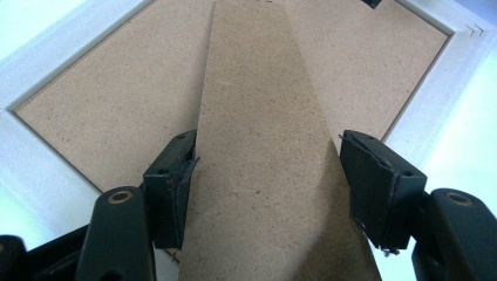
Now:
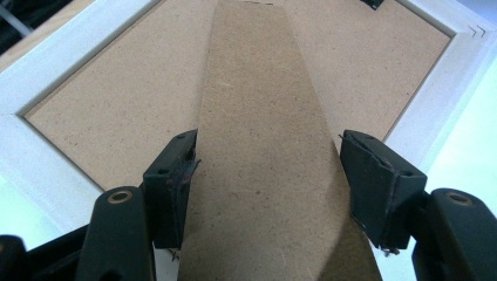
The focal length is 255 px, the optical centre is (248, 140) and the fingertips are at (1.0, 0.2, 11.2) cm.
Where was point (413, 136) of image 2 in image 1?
[414, 133]
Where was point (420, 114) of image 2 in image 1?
[421, 111]
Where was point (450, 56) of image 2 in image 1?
[449, 55]
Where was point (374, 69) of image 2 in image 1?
[374, 67]
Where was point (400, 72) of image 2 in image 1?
[400, 69]
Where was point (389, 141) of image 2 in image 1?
[392, 136]
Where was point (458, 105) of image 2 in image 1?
[458, 103]
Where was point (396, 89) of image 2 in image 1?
[396, 86]
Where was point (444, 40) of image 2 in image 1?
[442, 39]
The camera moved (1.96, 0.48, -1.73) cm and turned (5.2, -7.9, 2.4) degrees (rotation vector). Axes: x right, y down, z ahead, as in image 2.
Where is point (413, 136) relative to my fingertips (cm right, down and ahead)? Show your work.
Same point in image 1: (414, 133)
Lens distortion: small
With the camera's turn undone = (414, 133) rotated by (-5.2, 7.9, -2.4) degrees = (469, 148)
Disparity in x = 469 - 413 = 56 px
Pixels from centre = 469 - 248 = 221 px
Depth = (focal length * move right - pixels from centre * move ahead) / disparity = (255 * 1.96 - 221 * (-1.73)) / 56 = (499.8 - (-382.33)) / 56 = 882.13 / 56 = 15.8 cm
Right of the camera = (x - centre x) * depth / focal length = (413 - 248) * 15.8 / 255 = 10.2 cm
Down from the camera = (y - centre y) * depth / focal length = (136 - 140) * 15.8 / 255 = -0.2 cm
From the fingertips = (right, down, depth) - fingertips = (10.2, -0.2, 15.8) - (1.0, 0.2, 11.2) = (9.2, -0.4, 4.6) cm
Is that point where the fingertips would close? no
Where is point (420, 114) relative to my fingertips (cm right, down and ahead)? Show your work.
Same point in image 1: (421, 111)
Lens distortion: small
With the camera's turn undone = (421, 111) rotated by (-5.2, 7.9, -2.4) degrees = (475, 124)
Disparity in x = 475 - 420 = 55 px
Pixels from centre = 475 - 248 = 227 px
Depth = (focal length * move right - pixels from centre * move ahead) / disparity = (255 * 1.96 - 227 * (-1.73)) / 55 = (499.8 - (-392.71)) / 55 = 892.51 / 55 = 16.2 cm
Right of the camera = (x - centre x) * depth / focal length = (420 - 248) * 16.2 / 255 = 10.9 cm
Down from the camera = (y - centre y) * depth / focal length = (114 - 140) * 16.2 / 255 = -1.7 cm
From the fingertips = (right, down, depth) - fingertips = (10.9, -1.7, 16.2) - (1.0, 0.2, 11.2) = (9.9, -1.9, 5.0) cm
Is that point where the fingertips would close? no
